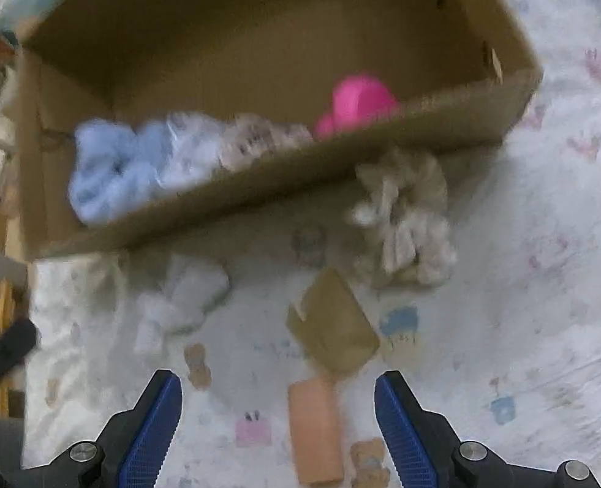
Which of these two is further from the camera: the surface at column 167, row 90, the surface at column 253, row 250?
the surface at column 167, row 90
So which is further, the surface at column 350, row 201 or the surface at column 271, row 43?
the surface at column 271, row 43
Give the depth of the surface at column 327, row 477 relative to the camera. Measure in centimetres.
around 14.5 centimetres
How far into the scene is the surface at column 411, row 258, counting from the camera, in centimetres?
around 15.4 centimetres
